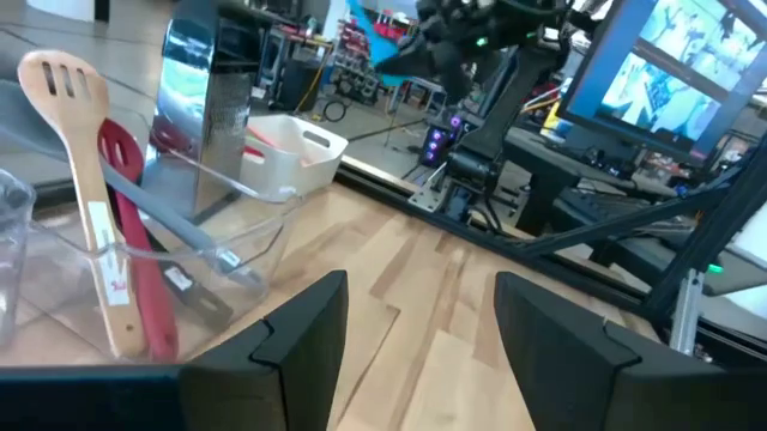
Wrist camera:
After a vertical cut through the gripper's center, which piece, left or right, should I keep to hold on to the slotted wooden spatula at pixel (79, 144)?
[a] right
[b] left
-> b
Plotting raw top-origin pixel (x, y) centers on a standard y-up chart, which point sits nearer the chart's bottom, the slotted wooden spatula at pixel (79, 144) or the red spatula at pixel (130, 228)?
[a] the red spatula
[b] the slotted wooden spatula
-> b
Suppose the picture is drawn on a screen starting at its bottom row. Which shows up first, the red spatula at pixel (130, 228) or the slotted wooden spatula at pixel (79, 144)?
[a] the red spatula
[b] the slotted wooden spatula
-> a
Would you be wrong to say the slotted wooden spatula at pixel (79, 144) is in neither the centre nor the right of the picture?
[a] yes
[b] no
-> b
